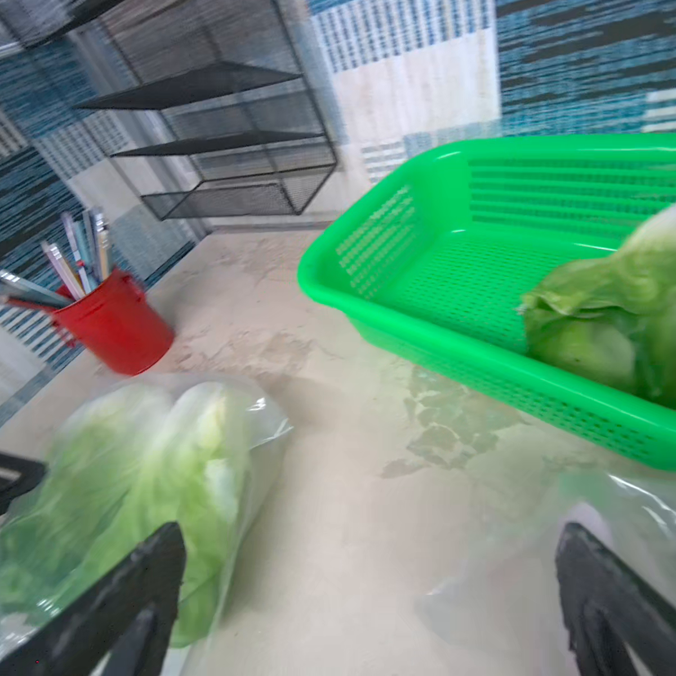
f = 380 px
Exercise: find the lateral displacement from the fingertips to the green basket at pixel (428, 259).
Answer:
right 6.7 cm
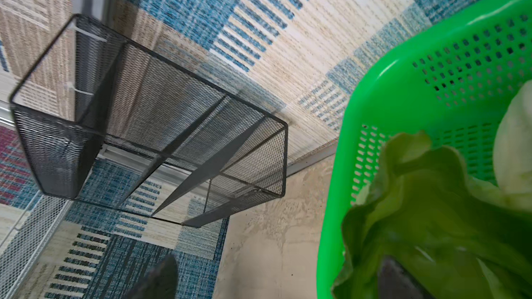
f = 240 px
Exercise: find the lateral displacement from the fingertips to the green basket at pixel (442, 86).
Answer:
right 16.8 cm
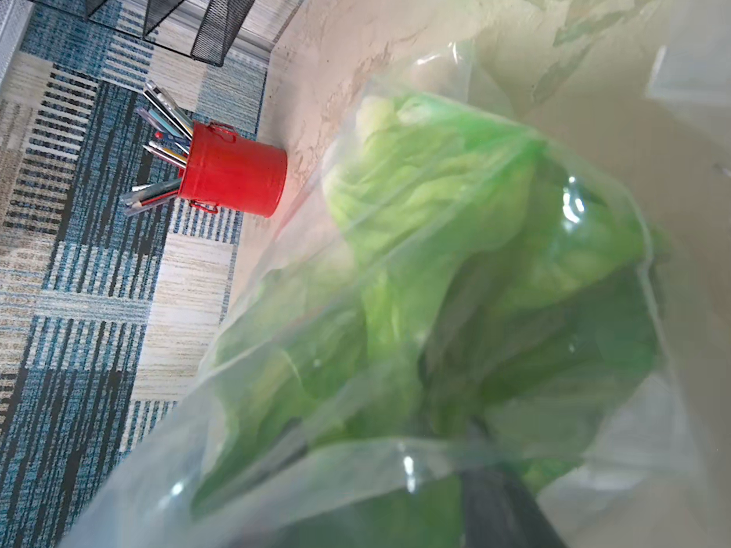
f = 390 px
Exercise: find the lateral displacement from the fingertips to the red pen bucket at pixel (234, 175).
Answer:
left 18.9 cm
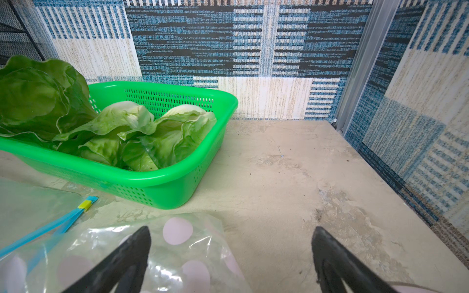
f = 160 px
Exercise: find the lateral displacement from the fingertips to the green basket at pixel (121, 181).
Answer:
left 11.5 cm
